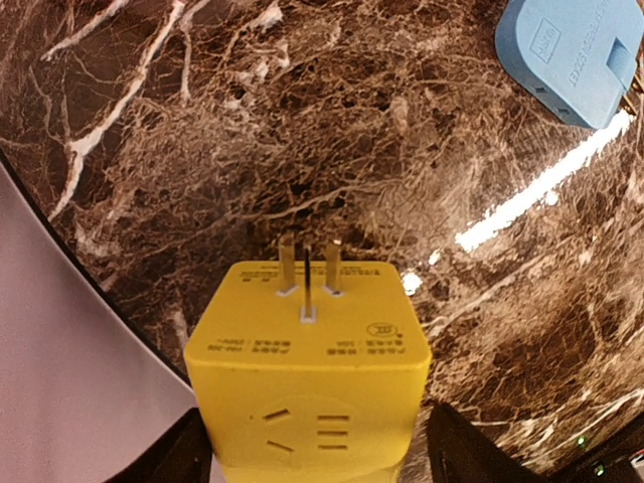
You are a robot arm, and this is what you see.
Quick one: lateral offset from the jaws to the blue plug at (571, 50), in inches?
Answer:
3.3 in right
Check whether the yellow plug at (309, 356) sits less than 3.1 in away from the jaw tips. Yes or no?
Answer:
yes
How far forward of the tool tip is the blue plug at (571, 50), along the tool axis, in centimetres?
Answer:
3.8 cm
